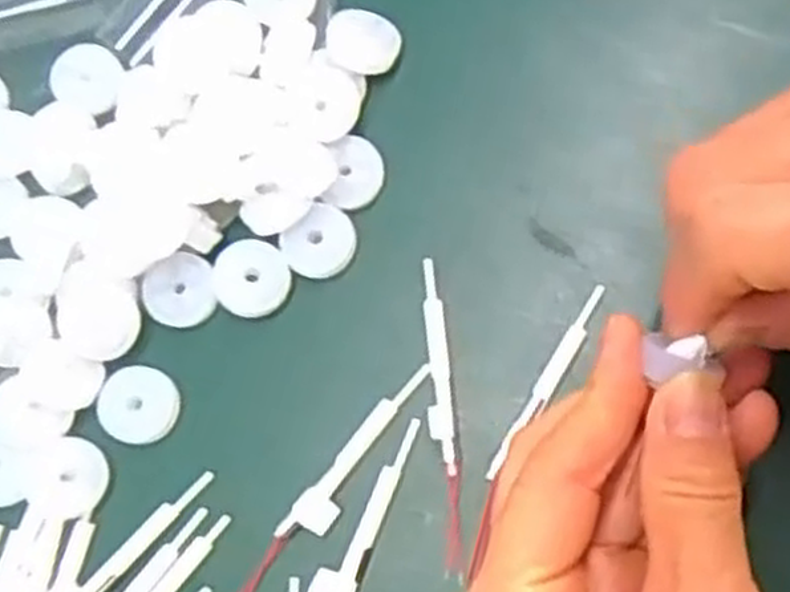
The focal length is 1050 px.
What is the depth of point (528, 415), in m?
0.280
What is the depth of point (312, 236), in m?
0.292
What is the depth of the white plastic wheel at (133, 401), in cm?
28.6
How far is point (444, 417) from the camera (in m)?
0.278
